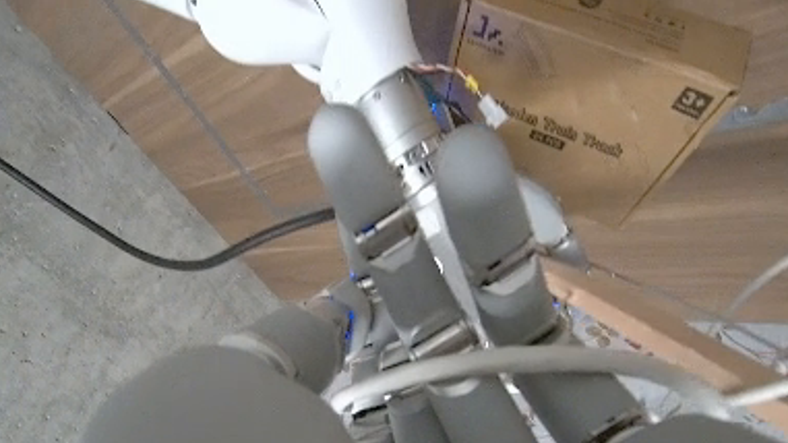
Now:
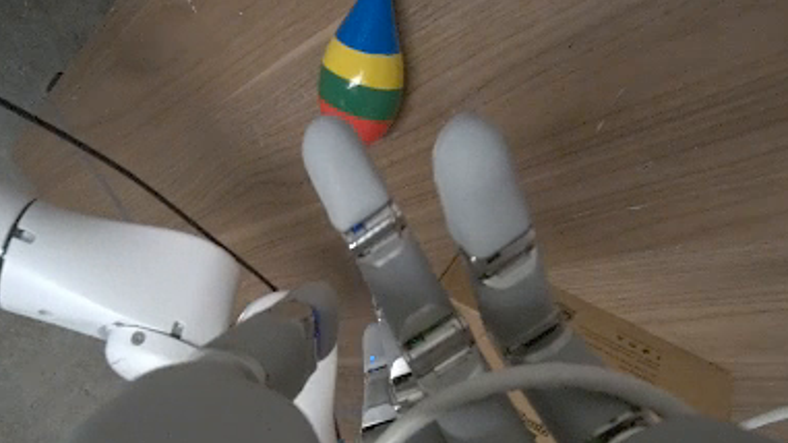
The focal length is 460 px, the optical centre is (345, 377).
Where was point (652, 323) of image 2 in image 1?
out of view
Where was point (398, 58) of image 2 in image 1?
out of view
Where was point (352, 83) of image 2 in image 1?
out of view
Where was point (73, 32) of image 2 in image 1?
out of view
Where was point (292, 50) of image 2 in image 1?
out of view
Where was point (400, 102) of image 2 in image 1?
out of view
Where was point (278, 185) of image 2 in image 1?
out of view
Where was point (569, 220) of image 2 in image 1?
out of view
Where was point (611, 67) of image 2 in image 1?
out of view
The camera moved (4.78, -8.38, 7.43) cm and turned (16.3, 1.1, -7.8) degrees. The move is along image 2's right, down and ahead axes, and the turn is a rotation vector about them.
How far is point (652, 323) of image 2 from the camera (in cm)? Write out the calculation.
In image 1: out of view, so can't triangulate
Depth ≈ 32.7 cm
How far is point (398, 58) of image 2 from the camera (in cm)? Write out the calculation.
In image 1: out of view, so can't triangulate
Depth ≈ 29.0 cm
